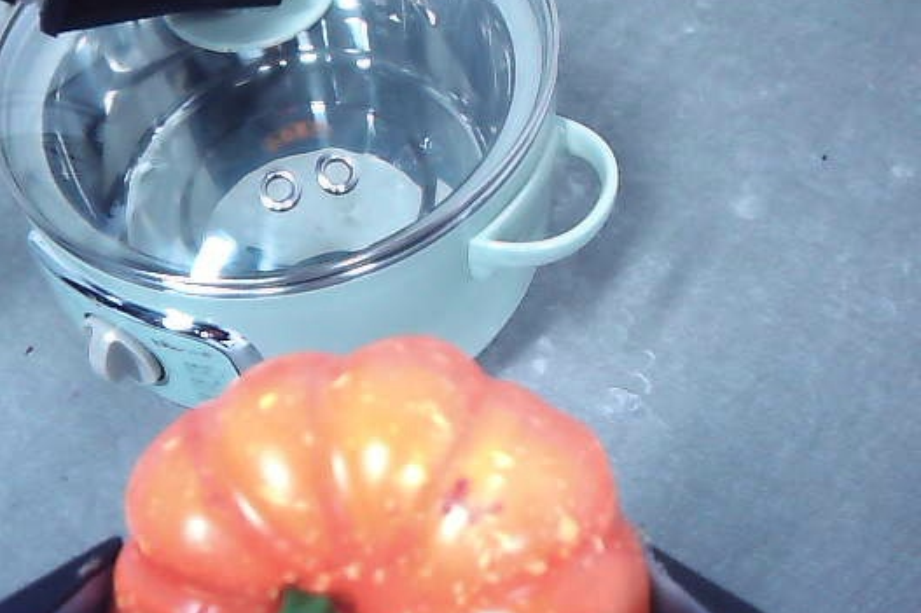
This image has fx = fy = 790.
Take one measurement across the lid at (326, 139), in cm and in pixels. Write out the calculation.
Actual span ≈ 22.3 cm
Edge pixels: (3, 156), (535, 129)
Apparent span = √((535 - 3)² + (156 - 129)²) = 533 px
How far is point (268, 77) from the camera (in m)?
0.452
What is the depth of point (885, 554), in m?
0.359
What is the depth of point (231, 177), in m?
0.462
